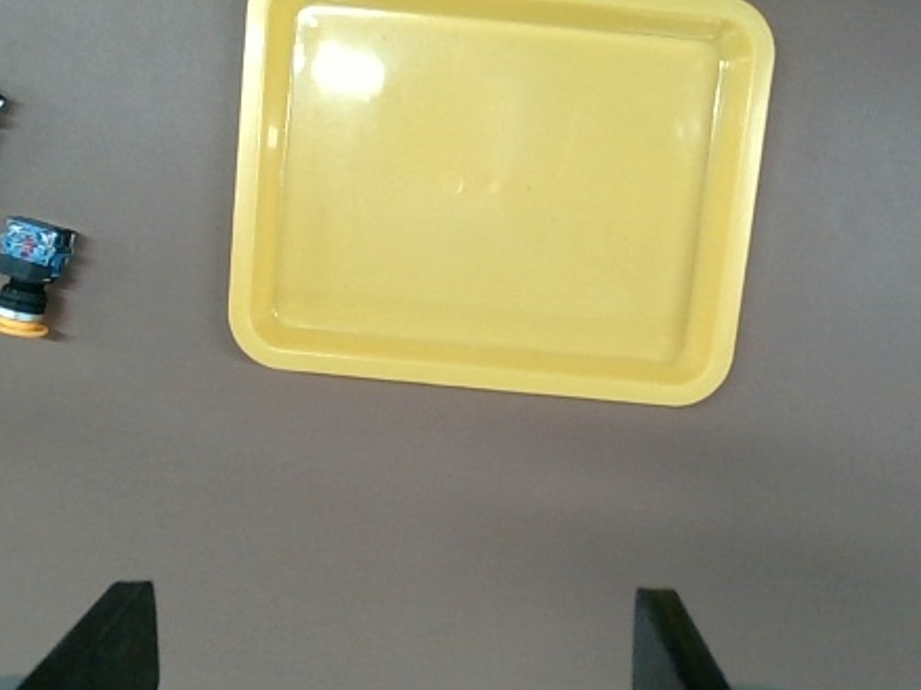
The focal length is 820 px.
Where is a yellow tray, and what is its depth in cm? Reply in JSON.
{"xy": [494, 181], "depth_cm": 55.0}
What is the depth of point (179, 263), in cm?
55.8
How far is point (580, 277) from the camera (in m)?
0.559
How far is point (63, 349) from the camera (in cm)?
56.6
